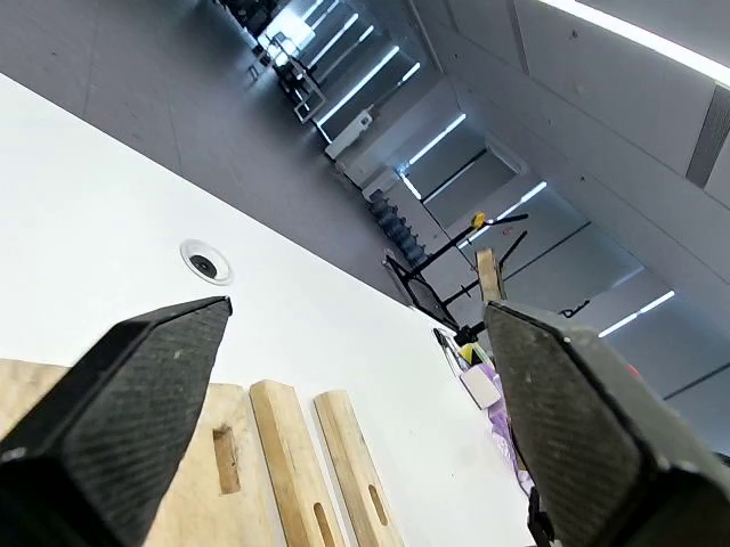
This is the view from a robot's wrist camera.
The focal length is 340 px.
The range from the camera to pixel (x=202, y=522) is 0.167 meters.
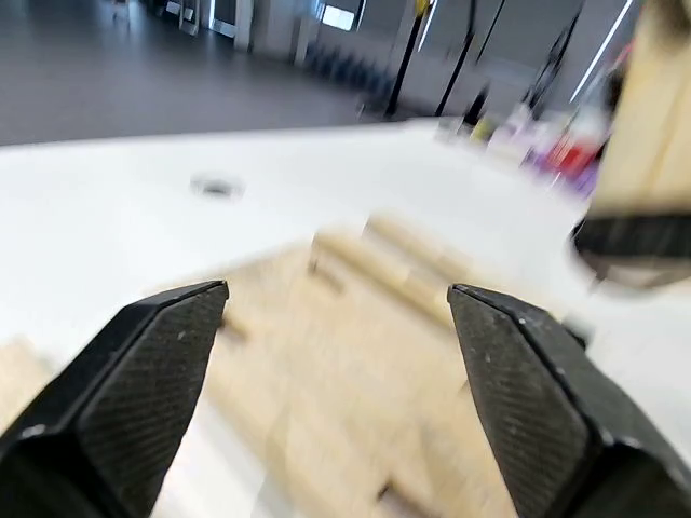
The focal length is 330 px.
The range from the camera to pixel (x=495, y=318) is 0.071 meters.
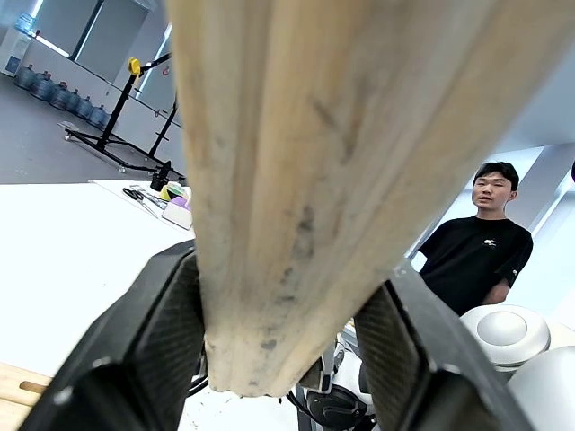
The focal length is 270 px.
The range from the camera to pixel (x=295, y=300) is 0.063 meters.
